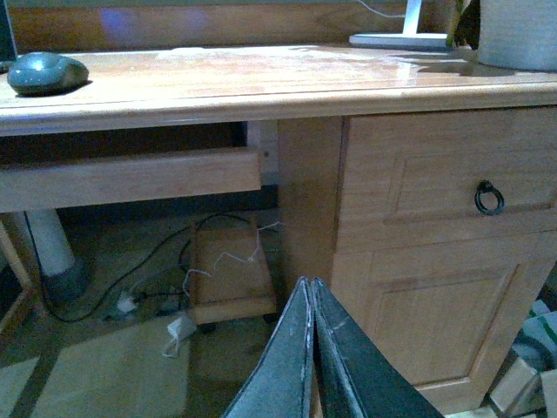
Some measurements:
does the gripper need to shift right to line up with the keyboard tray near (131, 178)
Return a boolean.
false

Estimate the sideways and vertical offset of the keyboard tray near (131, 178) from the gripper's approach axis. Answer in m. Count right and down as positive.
-0.165, 0.083

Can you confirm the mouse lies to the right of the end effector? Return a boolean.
false

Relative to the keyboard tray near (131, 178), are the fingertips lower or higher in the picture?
lower

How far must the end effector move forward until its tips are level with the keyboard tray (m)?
0.261

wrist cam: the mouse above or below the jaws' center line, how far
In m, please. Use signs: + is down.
-0.019

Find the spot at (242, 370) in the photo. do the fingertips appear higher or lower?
higher

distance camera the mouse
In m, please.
0.353

